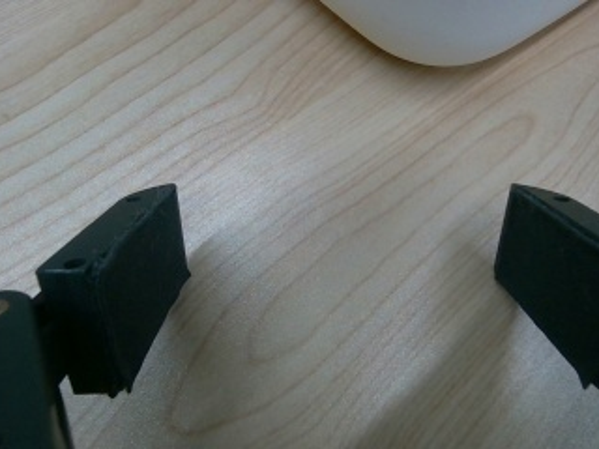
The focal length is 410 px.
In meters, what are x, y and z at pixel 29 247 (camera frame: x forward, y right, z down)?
(0.109, -0.071, 0.006)

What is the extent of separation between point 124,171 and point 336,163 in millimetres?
60

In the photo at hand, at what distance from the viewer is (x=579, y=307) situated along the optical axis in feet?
0.217

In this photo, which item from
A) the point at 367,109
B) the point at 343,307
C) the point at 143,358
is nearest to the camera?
the point at 143,358

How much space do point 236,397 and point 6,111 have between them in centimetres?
11.0

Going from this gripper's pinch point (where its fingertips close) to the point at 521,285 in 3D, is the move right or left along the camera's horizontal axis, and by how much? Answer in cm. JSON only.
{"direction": "right", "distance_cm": 3.8}

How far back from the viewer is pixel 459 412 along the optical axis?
0.090 m

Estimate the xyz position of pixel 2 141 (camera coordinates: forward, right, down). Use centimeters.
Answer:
(12.2, -8.7, -2.4)

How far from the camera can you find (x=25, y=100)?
5.03 inches

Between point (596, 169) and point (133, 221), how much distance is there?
0.125 metres

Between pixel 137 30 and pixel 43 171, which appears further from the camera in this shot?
pixel 137 30

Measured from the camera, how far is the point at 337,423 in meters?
0.090

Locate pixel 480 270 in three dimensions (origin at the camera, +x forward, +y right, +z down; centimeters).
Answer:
(10.3, 4.7, 1.2)

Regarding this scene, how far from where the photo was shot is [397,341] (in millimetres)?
97

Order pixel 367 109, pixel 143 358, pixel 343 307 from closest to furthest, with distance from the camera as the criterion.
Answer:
pixel 143 358 → pixel 343 307 → pixel 367 109

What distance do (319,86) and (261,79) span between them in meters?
0.019

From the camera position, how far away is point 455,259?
0.343 feet

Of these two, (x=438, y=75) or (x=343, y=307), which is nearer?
(x=343, y=307)

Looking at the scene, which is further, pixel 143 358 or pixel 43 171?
pixel 43 171

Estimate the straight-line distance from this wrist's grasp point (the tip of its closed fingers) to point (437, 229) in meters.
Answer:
0.028

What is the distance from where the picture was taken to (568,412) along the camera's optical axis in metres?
0.089

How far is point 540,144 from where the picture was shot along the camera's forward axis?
0.118m

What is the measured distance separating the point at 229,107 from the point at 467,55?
0.240 feet

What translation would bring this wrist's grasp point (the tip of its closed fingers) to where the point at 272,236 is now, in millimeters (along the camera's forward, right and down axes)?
(1, -16, 8)

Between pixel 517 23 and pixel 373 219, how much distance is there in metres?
0.076

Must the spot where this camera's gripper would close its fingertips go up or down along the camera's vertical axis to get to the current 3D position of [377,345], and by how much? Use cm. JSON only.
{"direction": "down", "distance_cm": 3.3}

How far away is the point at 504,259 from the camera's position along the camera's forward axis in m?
0.098
